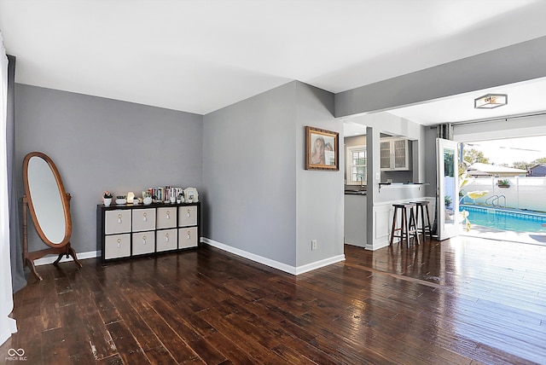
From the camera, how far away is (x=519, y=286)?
3367 millimetres

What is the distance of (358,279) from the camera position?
11.8ft

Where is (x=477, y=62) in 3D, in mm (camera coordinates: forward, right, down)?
(2980, 2098, -1231)

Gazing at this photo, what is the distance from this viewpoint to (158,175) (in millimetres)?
5230

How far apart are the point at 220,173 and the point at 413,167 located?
4457 millimetres

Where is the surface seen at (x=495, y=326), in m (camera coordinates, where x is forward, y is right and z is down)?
(2.43, 1.86, 1.20)

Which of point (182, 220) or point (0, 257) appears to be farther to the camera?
point (182, 220)

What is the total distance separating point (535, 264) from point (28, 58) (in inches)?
278

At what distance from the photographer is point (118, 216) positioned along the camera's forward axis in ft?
14.5

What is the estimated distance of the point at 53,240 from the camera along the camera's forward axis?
3.98 meters

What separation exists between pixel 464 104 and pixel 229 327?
5.01 m

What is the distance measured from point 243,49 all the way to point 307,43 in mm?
644

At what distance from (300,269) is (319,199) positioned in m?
0.99

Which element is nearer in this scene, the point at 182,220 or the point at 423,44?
the point at 423,44

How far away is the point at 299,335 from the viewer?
226 centimetres

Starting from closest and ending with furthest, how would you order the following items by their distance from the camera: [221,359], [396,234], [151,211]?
[221,359] < [151,211] < [396,234]

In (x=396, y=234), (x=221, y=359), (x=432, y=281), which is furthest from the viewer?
(x=396, y=234)

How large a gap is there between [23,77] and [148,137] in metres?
1.80

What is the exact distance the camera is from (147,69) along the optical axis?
347 cm

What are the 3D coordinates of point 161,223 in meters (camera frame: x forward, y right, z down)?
(4.84, -1.86, 0.69)

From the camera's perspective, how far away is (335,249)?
14.2 feet

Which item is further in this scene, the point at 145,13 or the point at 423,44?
the point at 423,44

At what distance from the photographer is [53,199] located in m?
4.08
